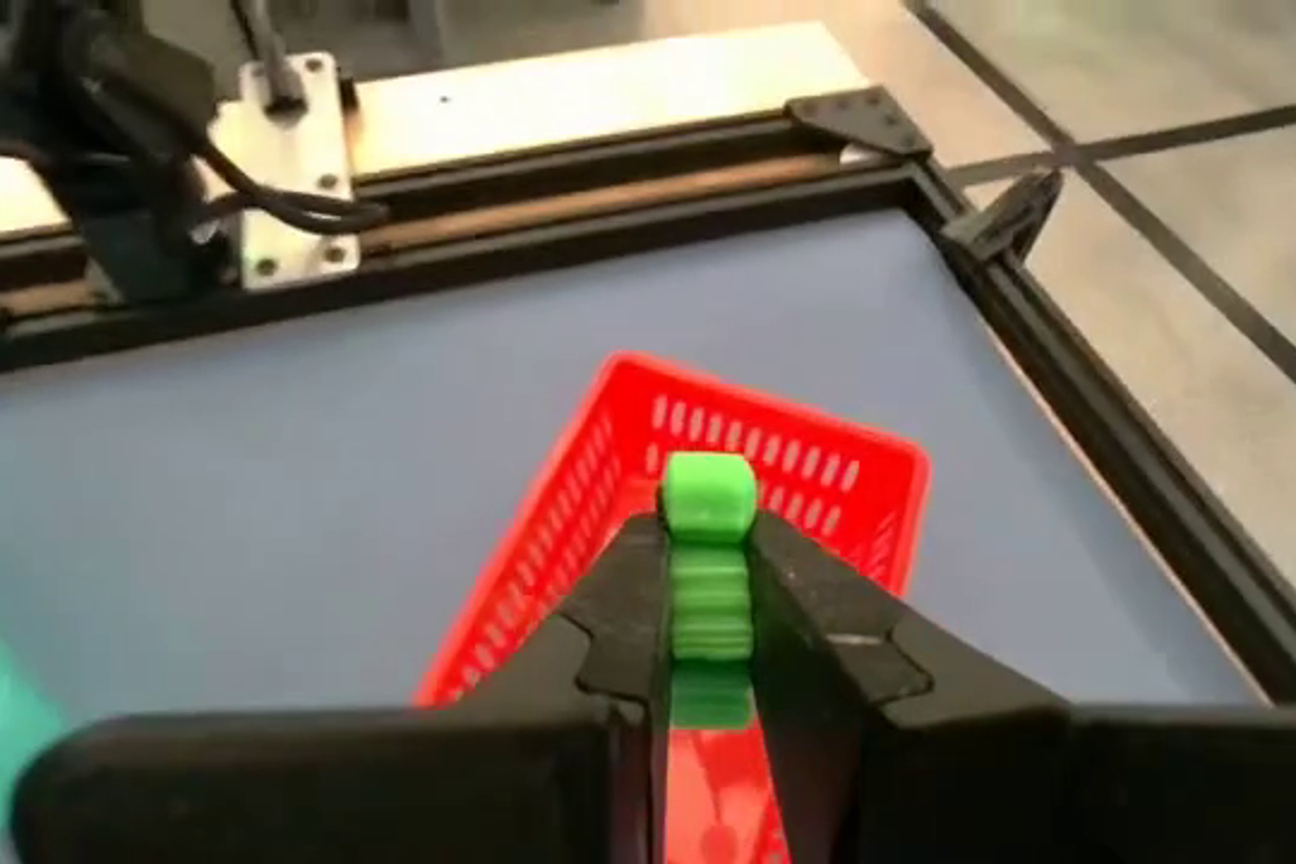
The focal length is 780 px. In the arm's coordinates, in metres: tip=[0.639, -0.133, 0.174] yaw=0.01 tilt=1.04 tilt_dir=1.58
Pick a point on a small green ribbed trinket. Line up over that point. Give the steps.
Small green ribbed trinket: pixel (704, 558)
Spot straight below the gripper: (698, 564)
Gap right in the image ≈ 0.000 m
Gap up in the image ≈ -0.005 m
Image right, in the arm's axes = (cos(yaw), sin(yaw)) = (cos(0.01), sin(0.01)) = (1.000, 0.010)
Image up, in the arm's axes = (-sin(yaw), cos(yaw)) = (-0.010, 1.000)
Move = gap right × image right + gap up × image up = 0.000 × (1.000, 0.010) + (-0.005) × (-0.010, 1.000) = (0.000, -0.005) m
Goal = tip + move = (0.639, -0.133) + (0.000, -0.005) = (0.639, -0.138) m
Distance to move = √(0.000² + (-0.005)²) = 0.005 m
Lined up to begin with (within 0.02 m)? 0.005 < 0.02, so yes
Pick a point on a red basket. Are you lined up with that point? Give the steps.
Red basket: pixel (786, 481)
Spot straight below the gripper: (698, 564)
Gap right in the image ≈ 0.048 m
Gap up in the image ≈ 0.109 m
Image right, in the arm's axes = (cos(yaw), sin(yaw)) = (cos(0.01), sin(0.01)) = (1.000, 0.010)
Image up, in the arm's axes = (-sin(yaw), cos(yaw)) = (-0.010, 1.000)
Move = gap right × image right + gap up × image up = 0.048 × (1.000, 0.010) + 0.109 × (-0.010, 1.000) = (0.047, 0.109) m
Goal = tip + move = (0.639, -0.133) + (0.047, 0.109) = (0.686, -0.024) m
Distance to move = √(0.047² + 0.109²) = 0.119 m
Lined up (within 0.02 m)? 0.119 ≥ 0.02, so no
